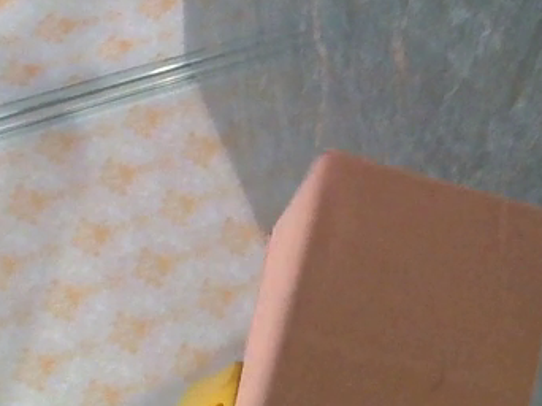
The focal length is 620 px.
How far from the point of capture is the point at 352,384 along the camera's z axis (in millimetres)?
85

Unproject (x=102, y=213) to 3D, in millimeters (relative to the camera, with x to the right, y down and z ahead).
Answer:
(-233, 16, 891)

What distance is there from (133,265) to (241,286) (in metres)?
0.15

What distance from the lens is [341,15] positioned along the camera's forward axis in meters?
0.40

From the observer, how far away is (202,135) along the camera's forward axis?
944mm

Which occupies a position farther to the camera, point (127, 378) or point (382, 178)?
point (127, 378)

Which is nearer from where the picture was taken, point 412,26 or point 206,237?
point 412,26

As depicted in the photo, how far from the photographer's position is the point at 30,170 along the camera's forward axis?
897mm

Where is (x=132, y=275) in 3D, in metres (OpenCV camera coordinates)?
(-0.189, 0.100, 0.868)

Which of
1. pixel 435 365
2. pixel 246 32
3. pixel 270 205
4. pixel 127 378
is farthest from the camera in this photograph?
pixel 127 378

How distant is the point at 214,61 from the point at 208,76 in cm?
6.7

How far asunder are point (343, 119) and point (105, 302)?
0.52m

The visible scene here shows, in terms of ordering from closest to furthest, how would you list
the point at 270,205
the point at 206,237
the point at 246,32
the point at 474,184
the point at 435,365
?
the point at 435,365
the point at 474,184
the point at 246,32
the point at 270,205
the point at 206,237

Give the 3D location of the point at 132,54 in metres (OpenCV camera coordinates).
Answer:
(-0.189, -0.202, 0.899)

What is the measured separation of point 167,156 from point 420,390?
0.86 meters

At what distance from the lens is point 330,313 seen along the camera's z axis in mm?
87

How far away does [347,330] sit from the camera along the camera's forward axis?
3.39 inches

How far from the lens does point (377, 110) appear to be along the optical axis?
0.40 meters

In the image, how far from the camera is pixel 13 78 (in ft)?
2.79

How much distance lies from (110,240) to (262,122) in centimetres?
32.5

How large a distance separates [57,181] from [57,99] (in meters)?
0.12

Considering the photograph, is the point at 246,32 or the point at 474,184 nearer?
the point at 474,184

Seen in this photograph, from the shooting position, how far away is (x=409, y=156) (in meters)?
0.38
